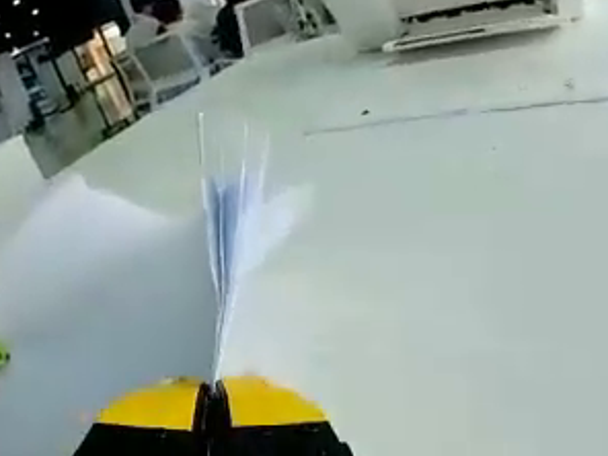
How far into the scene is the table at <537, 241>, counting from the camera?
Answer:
187 mm.
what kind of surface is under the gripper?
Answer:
a smooth, pale tabletop
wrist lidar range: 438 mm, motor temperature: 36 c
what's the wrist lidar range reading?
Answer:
438 mm
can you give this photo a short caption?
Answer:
gripper holding a few thin sheets upright
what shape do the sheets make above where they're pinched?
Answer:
they spread out like a narrow fan.
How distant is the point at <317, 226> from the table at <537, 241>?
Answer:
128 mm.
